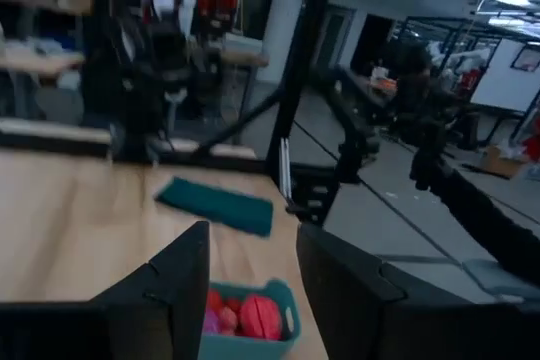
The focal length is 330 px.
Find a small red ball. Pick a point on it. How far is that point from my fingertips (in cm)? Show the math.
Where the fingertips would meet: at (254, 240), depth ≈ 11.0 cm
Small red ball: at (260, 319), depth ≈ 36.0 cm
Ahead = object depth - fingertip depth = 36.0 - 11.0 = 25.0 cm
Right of the fingertips ≈ 3.0 cm
Down from the fingertips ≈ 13.2 cm
Total distance = √(ahead² + right² + down²) = √(25.0² + 3.0² + 13.2²) = 28.4 cm
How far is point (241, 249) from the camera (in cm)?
57.2
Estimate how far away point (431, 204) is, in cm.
328.4
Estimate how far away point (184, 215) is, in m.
0.63
